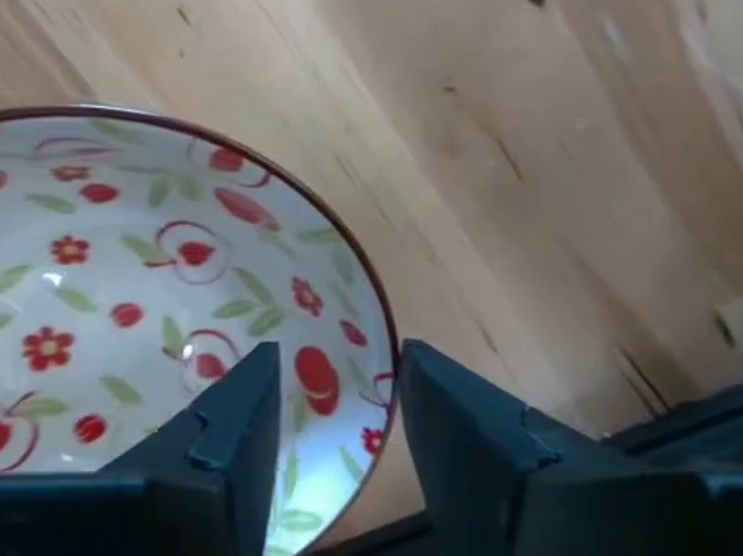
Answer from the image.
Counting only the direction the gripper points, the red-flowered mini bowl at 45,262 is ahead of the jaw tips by 2.4 centimeters.
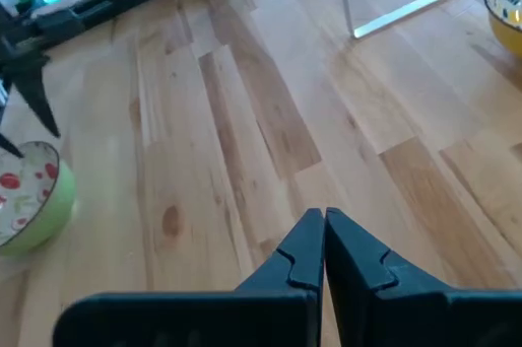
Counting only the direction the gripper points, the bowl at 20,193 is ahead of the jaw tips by 22.6 centimeters.
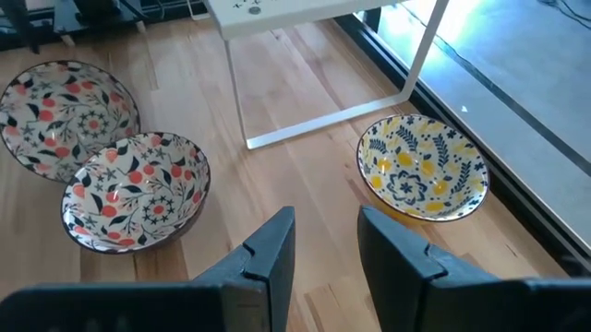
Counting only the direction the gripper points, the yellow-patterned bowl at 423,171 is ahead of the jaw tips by 20.2 centimeters.
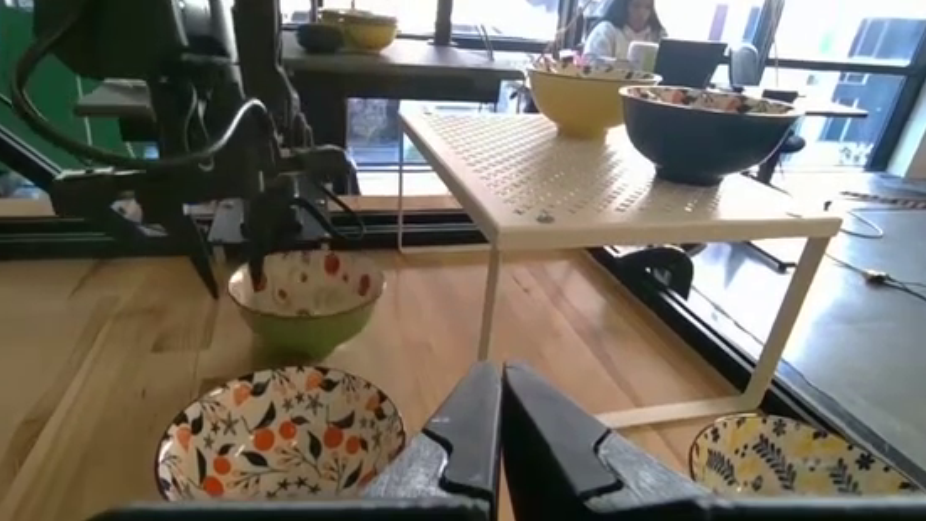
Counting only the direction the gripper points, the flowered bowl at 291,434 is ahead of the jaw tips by 17.9 centimeters.
